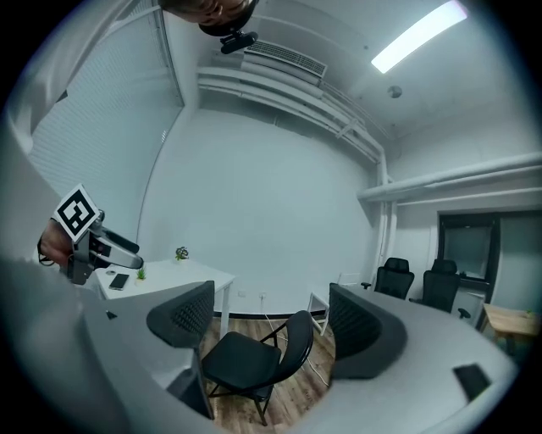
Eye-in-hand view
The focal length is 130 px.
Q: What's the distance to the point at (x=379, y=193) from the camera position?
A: approx. 152.8 centimeters
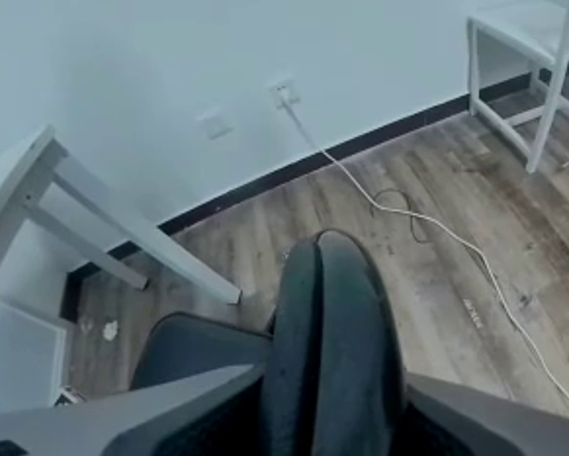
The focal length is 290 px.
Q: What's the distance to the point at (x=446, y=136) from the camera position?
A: approx. 103.1 centimeters
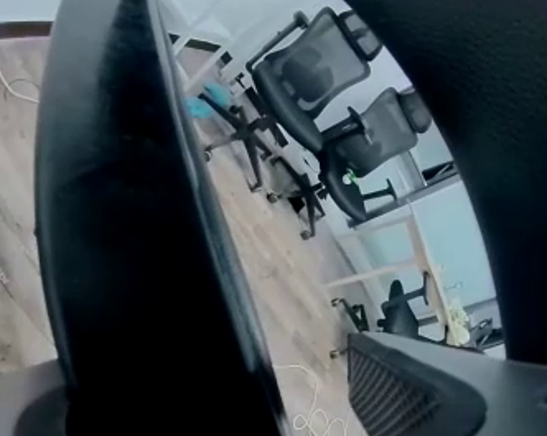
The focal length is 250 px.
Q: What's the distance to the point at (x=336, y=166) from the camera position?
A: approx. 154.3 centimeters
